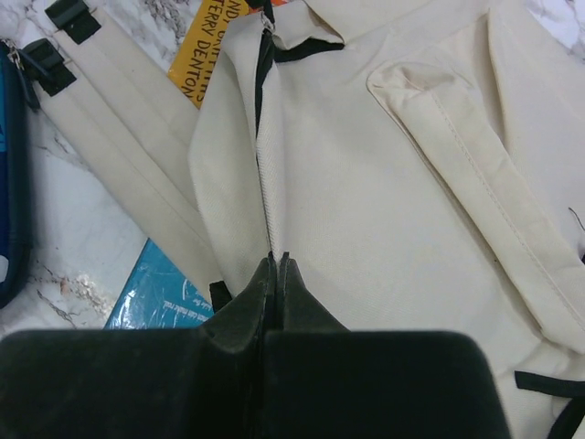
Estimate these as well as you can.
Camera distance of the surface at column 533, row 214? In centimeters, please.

25.2 cm

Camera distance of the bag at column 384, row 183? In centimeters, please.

25.5 cm

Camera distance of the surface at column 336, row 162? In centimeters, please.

24.9 cm

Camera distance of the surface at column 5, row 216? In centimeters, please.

23.5 cm

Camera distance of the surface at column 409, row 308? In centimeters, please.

23.6 cm

